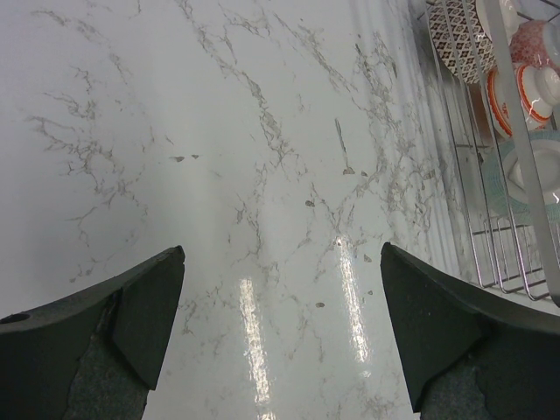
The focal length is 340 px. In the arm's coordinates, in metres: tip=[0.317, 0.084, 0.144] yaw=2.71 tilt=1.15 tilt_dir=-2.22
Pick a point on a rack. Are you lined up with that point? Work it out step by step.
Rack: pixel (502, 267)
Spot straight below the gripper: (205, 269)
Error right in the image ≈ 0.406 m
Error up in the image ≈ 0.011 m
Image right, in the arm's axes = (cos(yaw), sin(yaw)) = (cos(2.71), sin(2.71)) = (-0.908, 0.418)
Image up, in the arm's axes = (-sin(yaw), cos(yaw)) = (-0.418, -0.908)
Move = error right × image right + error up × image up = 0.406 × (-0.908, 0.418) + 0.011 × (-0.418, -0.908) = (-0.373, 0.160) m
Target = tip + move = (0.317, 0.084) + (-0.373, 0.160) = (-0.056, 0.244) m
Length of the move = √((-0.373)² + 0.160²) = 0.406 m
Lined up (within 0.02 m)? 0.406 ≥ 0.02, so no
